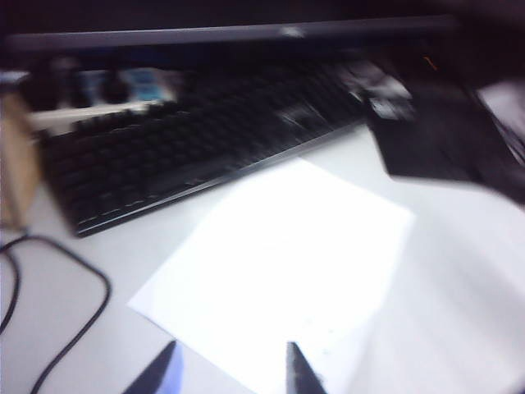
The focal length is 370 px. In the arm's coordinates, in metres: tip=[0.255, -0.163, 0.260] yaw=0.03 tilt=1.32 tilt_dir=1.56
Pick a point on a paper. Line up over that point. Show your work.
Paper: pixel (279, 270)
Where the gripper would land: below the image
Gap right in the image ≈ 0.053 m
Gap up in the image ≈ 0.194 m
Image right, in the arm's axes = (cos(yaw), sin(yaw)) = (cos(0.03), sin(0.03)) = (1.000, 0.030)
Image up, in the arm's axes = (-sin(yaw), cos(yaw)) = (-0.030, 1.000)
Move = gap right * image right + gap up * image up = 0.053 * (1.000, 0.030) + 0.194 * (-0.030, 1.000) = (0.047, 0.196) m
New position = tip + move = (0.255, -0.163) + (0.047, 0.196) = (0.302, 0.033) m
Distance to move = sqrt(0.047^2 + 0.196^2) = 0.202 m
Lined up before the move (within 0.02 m)? 0.202 >= 0.02, so no
